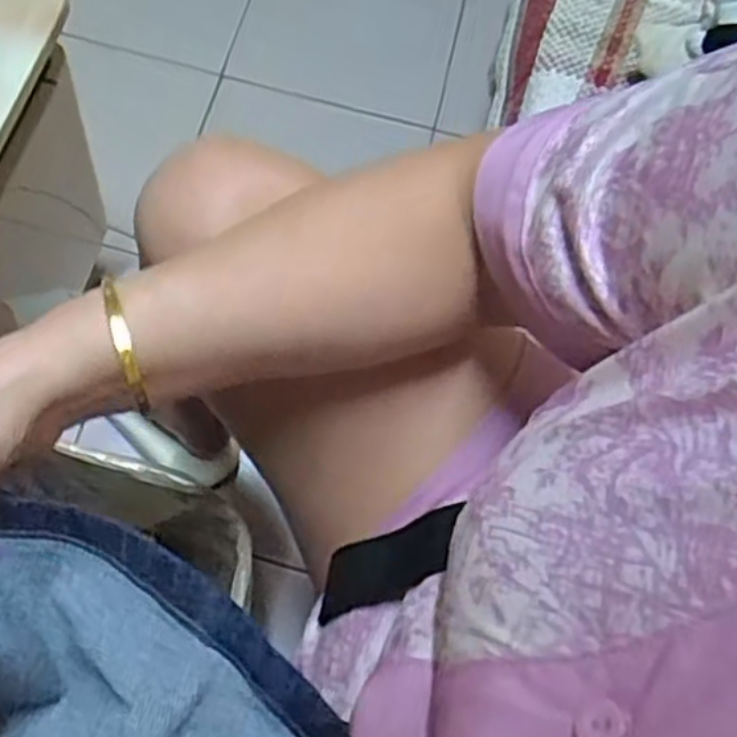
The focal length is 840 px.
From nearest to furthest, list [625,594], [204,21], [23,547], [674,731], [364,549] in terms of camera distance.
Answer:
[674,731]
[625,594]
[23,547]
[364,549]
[204,21]

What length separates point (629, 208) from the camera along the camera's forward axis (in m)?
0.309

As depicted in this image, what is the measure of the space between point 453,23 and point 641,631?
4.143ft

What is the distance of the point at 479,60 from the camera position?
1.443 m

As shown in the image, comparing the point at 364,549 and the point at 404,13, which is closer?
the point at 364,549

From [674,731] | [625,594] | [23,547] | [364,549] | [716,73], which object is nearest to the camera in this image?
[674,731]

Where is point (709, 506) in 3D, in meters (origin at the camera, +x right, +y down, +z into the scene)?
(0.094, 0.037, 0.256)

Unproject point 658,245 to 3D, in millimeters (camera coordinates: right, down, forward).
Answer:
(97, -43, 299)

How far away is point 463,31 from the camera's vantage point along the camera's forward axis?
1367 mm

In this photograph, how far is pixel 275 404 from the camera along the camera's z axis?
45.9 centimetres

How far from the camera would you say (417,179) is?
0.400 metres

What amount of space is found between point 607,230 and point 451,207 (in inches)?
3.43

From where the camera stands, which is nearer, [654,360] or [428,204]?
[654,360]

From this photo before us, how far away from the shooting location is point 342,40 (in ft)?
4.776

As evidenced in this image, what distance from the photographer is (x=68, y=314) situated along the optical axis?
0.357 m

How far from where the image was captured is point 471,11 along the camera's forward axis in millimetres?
1318

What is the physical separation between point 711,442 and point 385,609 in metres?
0.210

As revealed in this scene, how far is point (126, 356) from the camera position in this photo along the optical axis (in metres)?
0.353

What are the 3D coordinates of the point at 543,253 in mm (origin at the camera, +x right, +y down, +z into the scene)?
(68, -47, 344)

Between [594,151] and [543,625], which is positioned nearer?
[543,625]

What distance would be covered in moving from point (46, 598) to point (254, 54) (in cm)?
135.6

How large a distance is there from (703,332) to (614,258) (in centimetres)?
4.8

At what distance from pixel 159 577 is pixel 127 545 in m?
0.022
